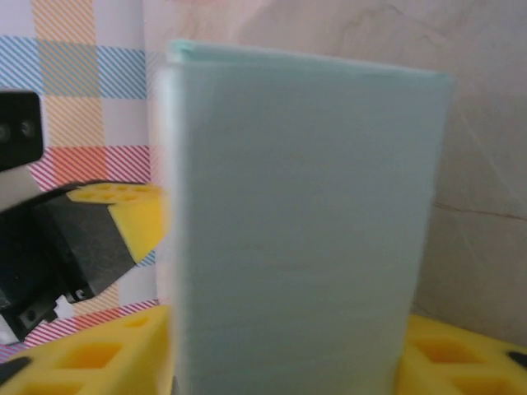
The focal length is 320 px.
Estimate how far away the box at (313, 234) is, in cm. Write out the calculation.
True size ≈ 4.6 cm
Opposite edges: (171, 216), (422, 248)
Size in pixels = √((422 - 171)² + (248 - 216)²) = 253 px
Distance from the camera = focal length × true size / size in pixels = 320 × 4.6 / 253 = 5.8 cm
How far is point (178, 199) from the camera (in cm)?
5.2
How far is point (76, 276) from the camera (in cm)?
18.3
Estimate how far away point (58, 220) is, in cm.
17.0
